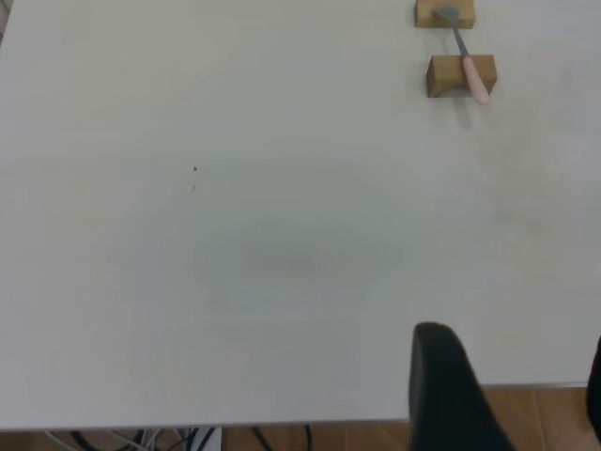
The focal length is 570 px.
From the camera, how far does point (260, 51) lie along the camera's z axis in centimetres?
60.1

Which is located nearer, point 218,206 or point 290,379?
point 290,379

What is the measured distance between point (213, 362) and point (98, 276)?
12.7cm

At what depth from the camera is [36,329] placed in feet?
1.561

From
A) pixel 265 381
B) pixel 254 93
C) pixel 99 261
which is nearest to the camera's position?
pixel 265 381

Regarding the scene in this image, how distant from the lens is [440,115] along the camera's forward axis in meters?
0.567

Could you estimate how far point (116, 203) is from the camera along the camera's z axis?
0.525 meters

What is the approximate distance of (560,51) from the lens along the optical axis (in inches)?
23.63

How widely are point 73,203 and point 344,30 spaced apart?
32.5 cm

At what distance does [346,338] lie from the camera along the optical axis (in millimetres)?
472

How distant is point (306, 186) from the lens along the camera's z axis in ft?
1.748

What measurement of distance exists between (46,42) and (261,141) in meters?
0.258

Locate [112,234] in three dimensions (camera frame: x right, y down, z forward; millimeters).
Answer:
(-172, 2, 512)

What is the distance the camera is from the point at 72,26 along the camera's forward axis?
615mm

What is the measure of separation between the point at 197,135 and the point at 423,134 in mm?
219

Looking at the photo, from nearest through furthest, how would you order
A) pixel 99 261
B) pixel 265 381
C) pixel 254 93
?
pixel 265 381, pixel 99 261, pixel 254 93

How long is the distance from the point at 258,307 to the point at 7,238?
9.10 inches

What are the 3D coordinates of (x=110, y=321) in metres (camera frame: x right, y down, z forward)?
(-0.162, 0.074, 0.478)

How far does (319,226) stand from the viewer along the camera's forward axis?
515mm

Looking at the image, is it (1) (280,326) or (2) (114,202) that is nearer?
(1) (280,326)

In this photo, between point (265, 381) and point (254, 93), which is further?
point (254, 93)

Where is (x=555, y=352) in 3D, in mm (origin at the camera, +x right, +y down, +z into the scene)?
(200, 97, 467)

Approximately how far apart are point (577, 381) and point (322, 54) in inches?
15.29
